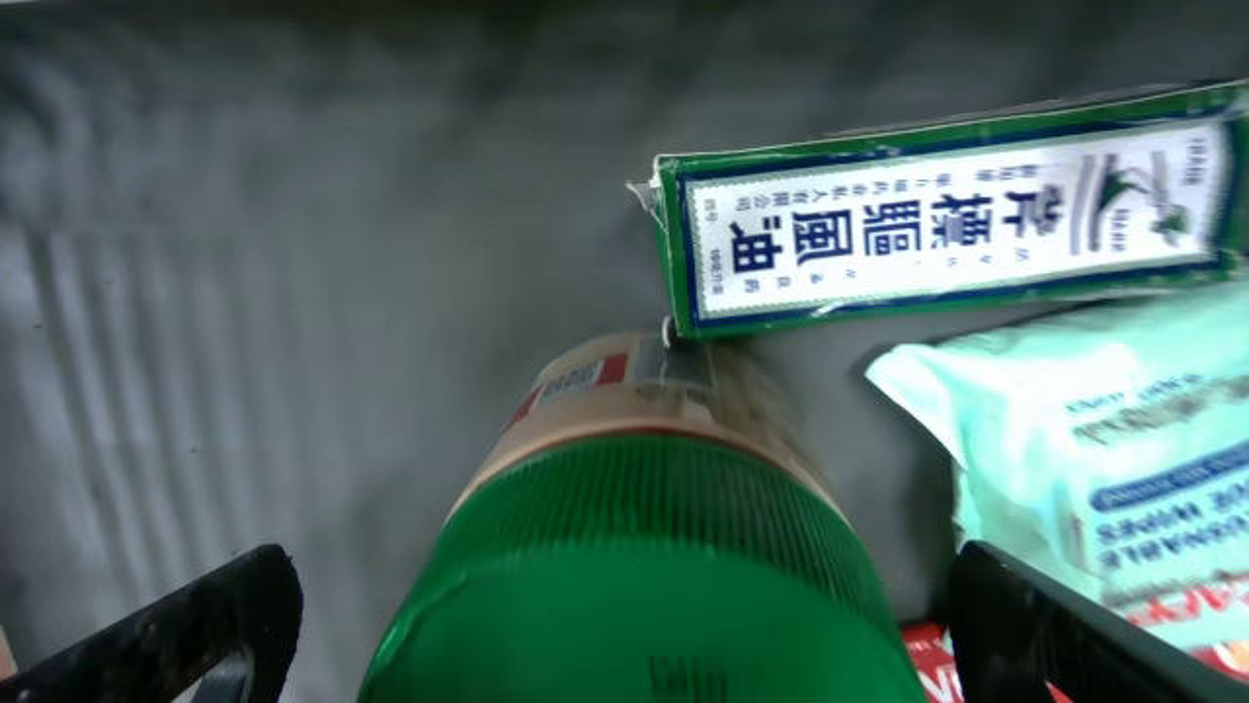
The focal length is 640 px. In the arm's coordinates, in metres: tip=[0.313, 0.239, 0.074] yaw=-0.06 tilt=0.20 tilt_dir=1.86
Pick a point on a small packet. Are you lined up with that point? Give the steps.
Small packet: at (1064, 202)
Spot straight below the gripper: (641, 432)
Error right in the image ≈ 0.070 m
Error up in the image ≈ 0.054 m
Image right, in the arm's axes = (cos(yaw), sin(yaw)) = (cos(-0.06), sin(-0.06)) = (0.998, -0.060)
Image up, in the arm's axes = (-sin(yaw), cos(yaw)) = (0.060, 0.998)
Move = error right × image right + error up × image up = 0.070 × (0.998, -0.060) + 0.054 × (0.060, 0.998) = (0.073, 0.050) m
Goal = tip + move = (0.313, 0.239) + (0.073, 0.050) = (0.386, 0.289) m
Length of the move = √(0.073² + 0.050²) = 0.088 m
Lined up (within 0.02 m)? 0.088 ≥ 0.02, so no
